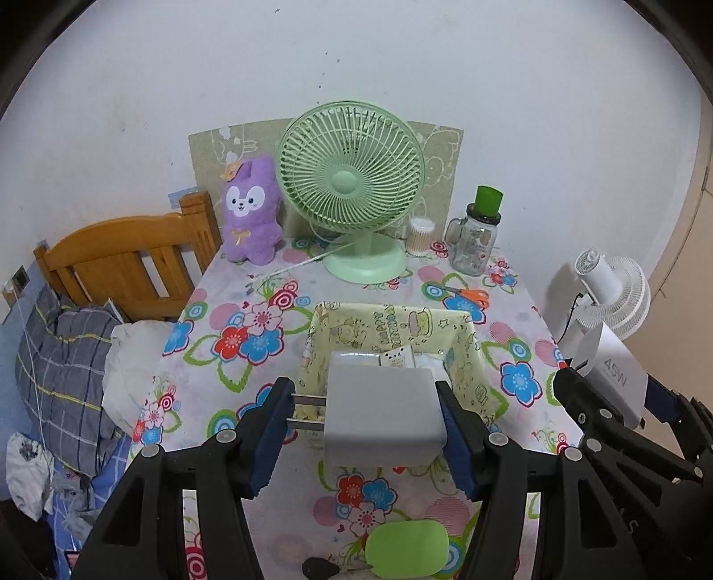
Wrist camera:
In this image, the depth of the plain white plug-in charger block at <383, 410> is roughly 95 millimeters.
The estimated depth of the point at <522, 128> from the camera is 431 millimeters.
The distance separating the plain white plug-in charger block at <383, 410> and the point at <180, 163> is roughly 676 millimeters.
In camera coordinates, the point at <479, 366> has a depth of 276 millimeters.
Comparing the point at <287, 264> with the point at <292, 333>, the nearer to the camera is the point at <292, 333>.
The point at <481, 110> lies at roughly 417 millimeters from the camera.
